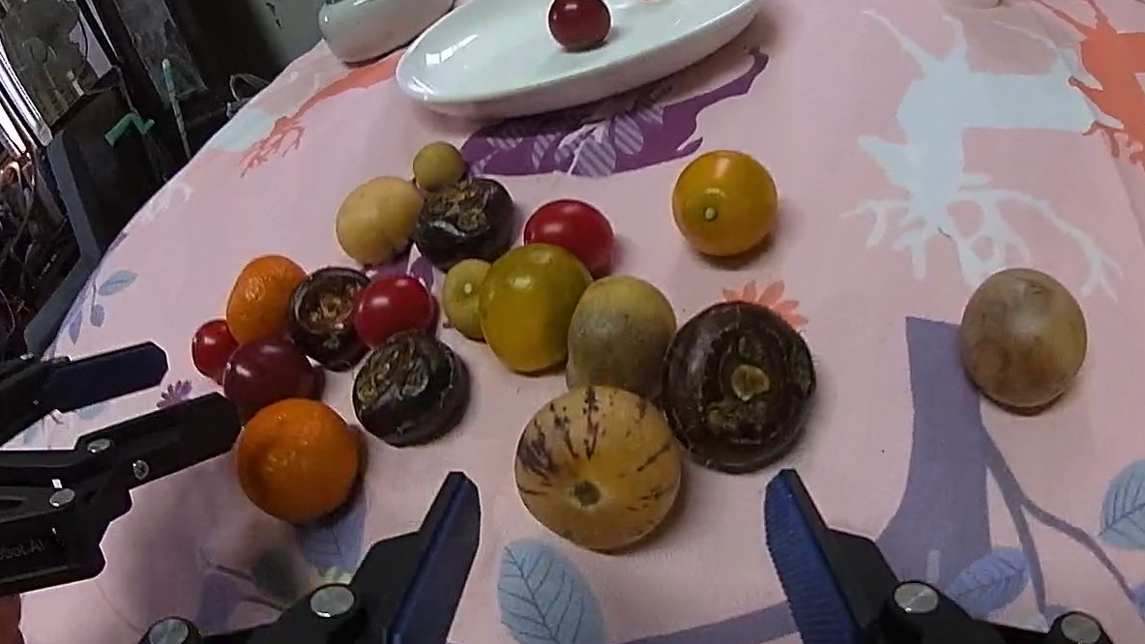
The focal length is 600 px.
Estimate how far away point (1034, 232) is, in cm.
18.1
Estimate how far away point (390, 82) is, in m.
0.422
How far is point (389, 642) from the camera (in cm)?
6.9
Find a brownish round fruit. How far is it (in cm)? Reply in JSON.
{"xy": [1022, 337], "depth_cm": 13.4}
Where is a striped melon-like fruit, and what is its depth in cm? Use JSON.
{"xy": [600, 468], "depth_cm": 13.7}
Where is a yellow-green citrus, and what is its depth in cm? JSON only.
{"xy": [534, 307], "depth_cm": 18.2}
